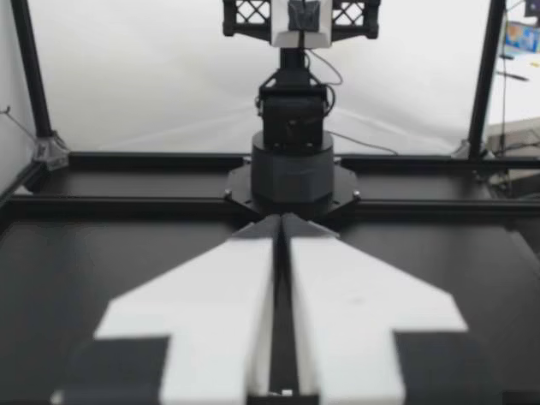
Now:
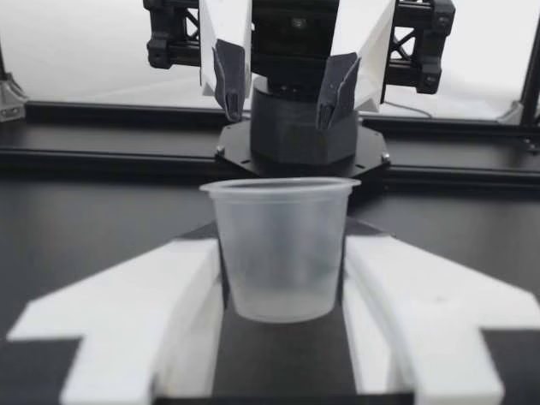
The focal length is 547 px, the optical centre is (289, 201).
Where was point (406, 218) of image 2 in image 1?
[370, 242]
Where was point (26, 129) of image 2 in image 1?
[70, 177]
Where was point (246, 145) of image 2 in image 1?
[248, 188]
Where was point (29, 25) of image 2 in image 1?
[67, 89]
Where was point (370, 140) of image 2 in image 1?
[345, 179]
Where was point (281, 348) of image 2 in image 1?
[278, 340]
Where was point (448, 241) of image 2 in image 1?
[400, 260]
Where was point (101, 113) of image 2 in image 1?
[129, 160]
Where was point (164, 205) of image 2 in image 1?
[188, 239]
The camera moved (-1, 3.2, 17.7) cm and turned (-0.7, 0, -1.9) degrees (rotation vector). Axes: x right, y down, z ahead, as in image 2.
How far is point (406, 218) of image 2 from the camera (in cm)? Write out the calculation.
Match in image 1: (370, 242)
Lens distortion: small
With the camera's turn undone = (370, 242) rotated by (0.7, 0, 1.9) degrees = (369, 238)
Disparity in x = 369 - 406 = -37 px
Pixels from centre = 369 - 289 = 80 px
Depth = (focal length * move right - pixels from centre * move ahead) / disparity = (547 * (-1) - 80 * 17.7) / (-37) = (-547 - 1416) / (-37) = -1963 / (-37) = 53.1 cm
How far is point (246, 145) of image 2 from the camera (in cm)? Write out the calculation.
Match in image 1: (248, 188)
Lens distortion: small
With the camera's turn undone = (248, 188) rotated by (0.7, 0, 1.9) degrees = (249, 180)
Disparity in y = 180 - 145 = 35 px
Pixels from centre = 180 - 201 = -21 px
Depth = (focal length * move down - pixels from centre * move ahead) / disparity = (547 * 3.2 - (-21) * 17.7) / 35 = (1750.4 - (-371.7)) / 35 = 2122.1 / 35 = 60.6 cm
